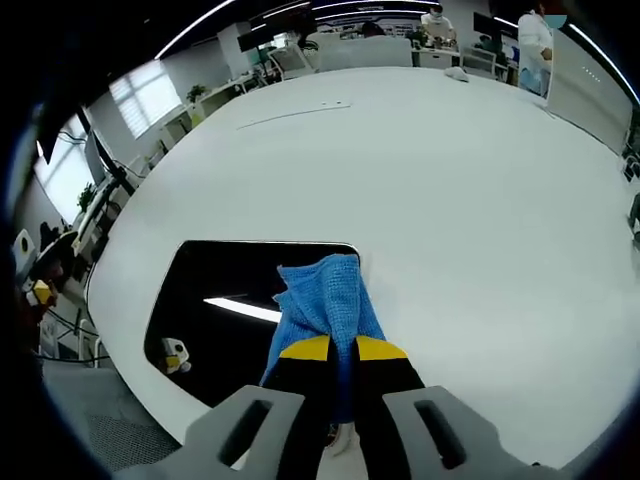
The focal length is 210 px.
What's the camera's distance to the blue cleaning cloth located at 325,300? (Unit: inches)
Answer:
about 4.3 in
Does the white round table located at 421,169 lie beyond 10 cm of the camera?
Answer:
yes
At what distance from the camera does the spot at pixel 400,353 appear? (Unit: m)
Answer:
about 0.085 m
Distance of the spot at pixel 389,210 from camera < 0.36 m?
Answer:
yes
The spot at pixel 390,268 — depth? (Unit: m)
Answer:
about 0.157 m
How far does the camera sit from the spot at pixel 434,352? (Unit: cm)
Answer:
about 11.5 cm
